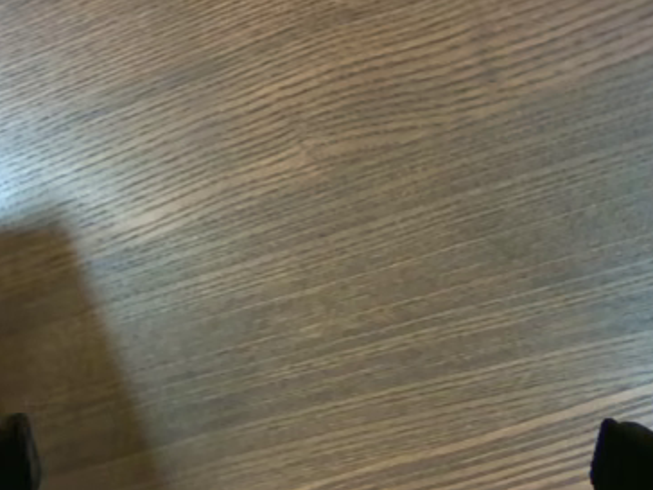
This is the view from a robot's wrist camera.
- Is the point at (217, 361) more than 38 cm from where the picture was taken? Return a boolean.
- false
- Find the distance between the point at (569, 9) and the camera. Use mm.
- about 204 mm
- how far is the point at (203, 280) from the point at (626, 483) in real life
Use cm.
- about 17.4 cm
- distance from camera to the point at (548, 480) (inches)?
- about 9.1 in
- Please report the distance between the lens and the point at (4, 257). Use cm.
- about 23.8 cm
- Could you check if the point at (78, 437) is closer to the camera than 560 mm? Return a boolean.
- true
